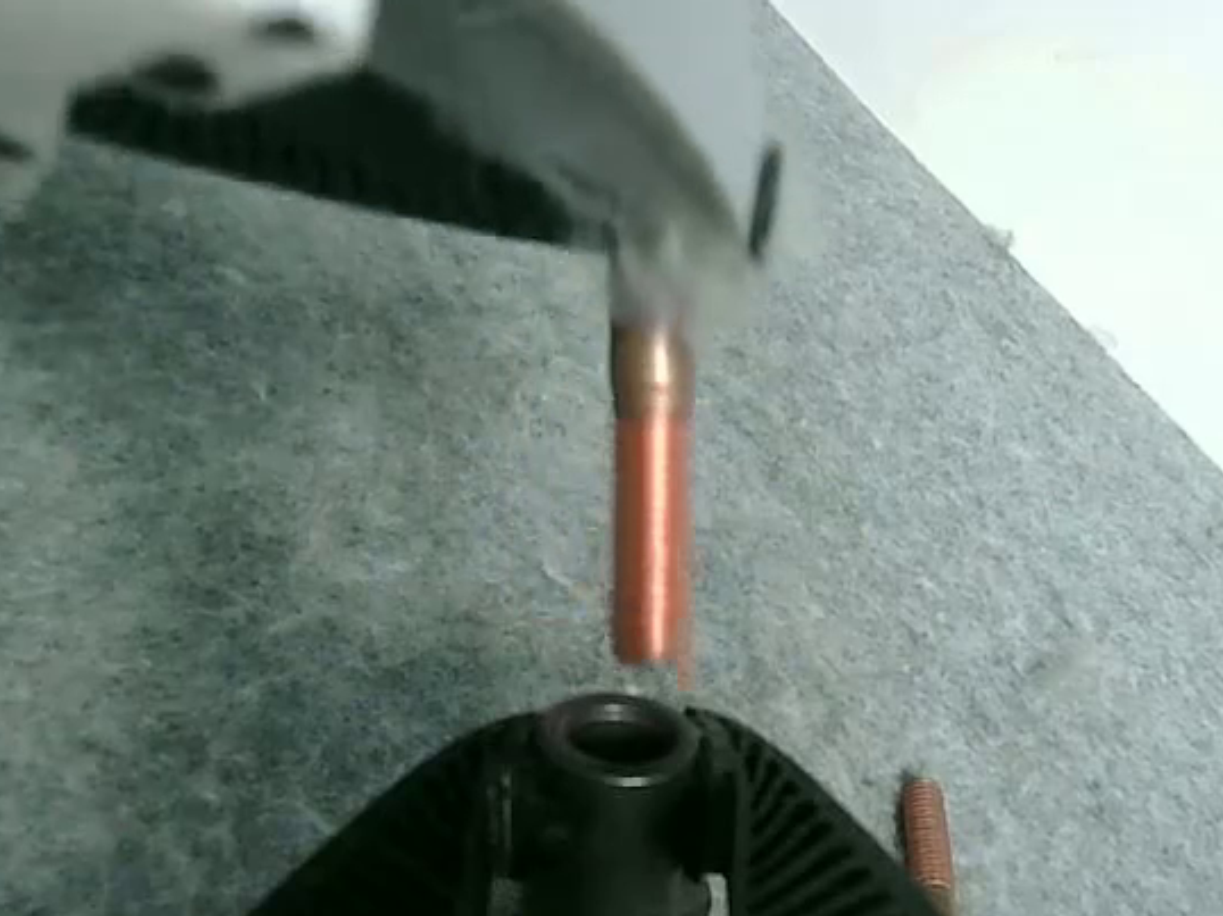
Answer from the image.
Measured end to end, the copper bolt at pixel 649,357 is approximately 3.4 centimeters.
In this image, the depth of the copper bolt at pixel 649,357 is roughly 10.1 centimeters.
